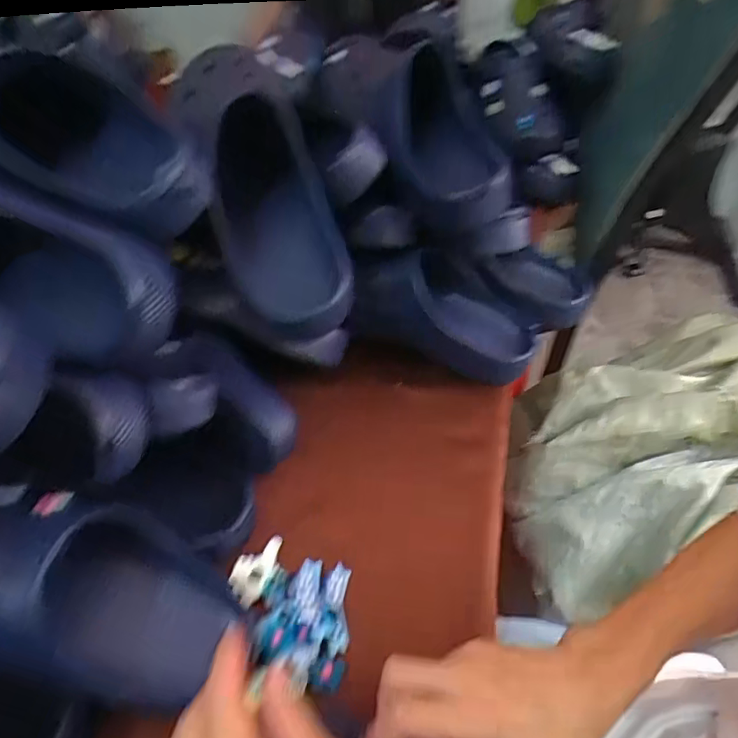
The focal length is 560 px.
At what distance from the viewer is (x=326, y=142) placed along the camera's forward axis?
57.4 centimetres

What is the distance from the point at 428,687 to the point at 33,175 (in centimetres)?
41.4

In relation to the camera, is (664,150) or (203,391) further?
(664,150)

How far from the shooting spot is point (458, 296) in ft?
2.124

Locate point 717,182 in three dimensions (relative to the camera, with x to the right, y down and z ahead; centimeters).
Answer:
(106.7, -57.1, 170.1)

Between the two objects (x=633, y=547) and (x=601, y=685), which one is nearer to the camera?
(x=601, y=685)

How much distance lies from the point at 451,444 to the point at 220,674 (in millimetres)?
333

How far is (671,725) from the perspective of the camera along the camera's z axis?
15.60 inches

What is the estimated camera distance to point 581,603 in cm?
82.7

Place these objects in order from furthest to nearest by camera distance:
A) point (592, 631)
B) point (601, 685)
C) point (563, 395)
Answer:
point (563, 395) → point (592, 631) → point (601, 685)

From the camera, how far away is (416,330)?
0.590m

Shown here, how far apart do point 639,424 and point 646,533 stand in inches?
6.20

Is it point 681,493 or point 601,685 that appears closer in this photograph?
point 601,685

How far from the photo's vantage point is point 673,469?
32.14 inches

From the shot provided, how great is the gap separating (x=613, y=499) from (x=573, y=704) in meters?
0.567

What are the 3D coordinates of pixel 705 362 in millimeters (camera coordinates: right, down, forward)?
(558, -11, 921)

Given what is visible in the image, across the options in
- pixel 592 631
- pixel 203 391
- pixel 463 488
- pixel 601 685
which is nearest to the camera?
pixel 601 685

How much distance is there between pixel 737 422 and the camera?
80.7cm

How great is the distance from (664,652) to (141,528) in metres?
0.353

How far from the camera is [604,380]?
2.998 ft

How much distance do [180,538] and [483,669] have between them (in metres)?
0.233

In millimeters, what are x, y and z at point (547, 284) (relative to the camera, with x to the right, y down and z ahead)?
(244, -115, 759)

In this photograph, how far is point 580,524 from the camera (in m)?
0.839
